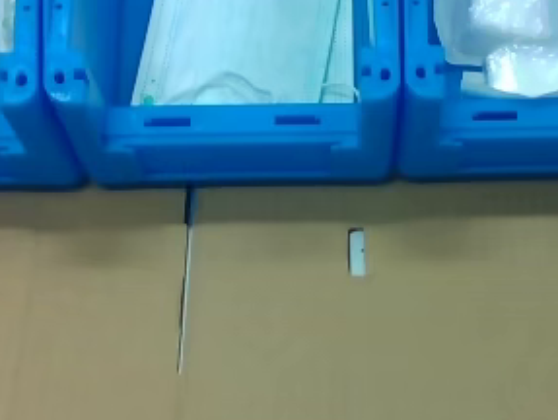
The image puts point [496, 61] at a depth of 57 centimeters.
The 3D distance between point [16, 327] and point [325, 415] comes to 15 centimeters.
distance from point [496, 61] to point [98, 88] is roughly 19 centimeters
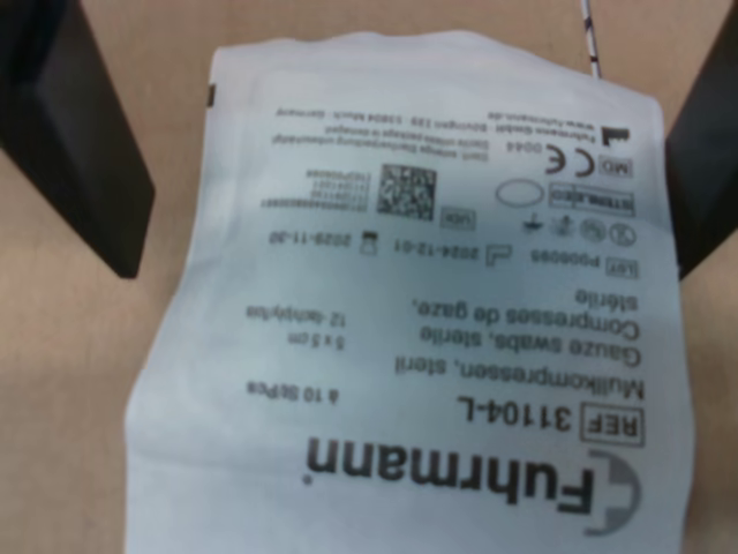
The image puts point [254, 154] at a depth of 10 centimeters.
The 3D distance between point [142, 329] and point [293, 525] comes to 6 centimeters.
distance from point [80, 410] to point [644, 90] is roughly 12 centimeters
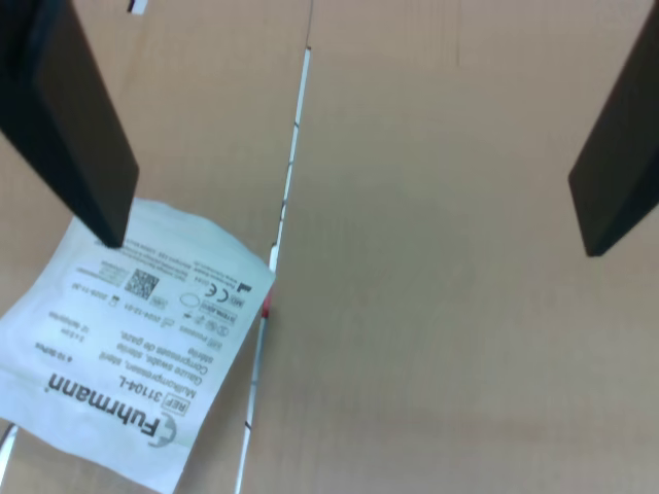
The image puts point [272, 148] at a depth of 27 centimeters.
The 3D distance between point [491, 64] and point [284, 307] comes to 16 centimeters.
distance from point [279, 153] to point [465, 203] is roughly 8 centimeters
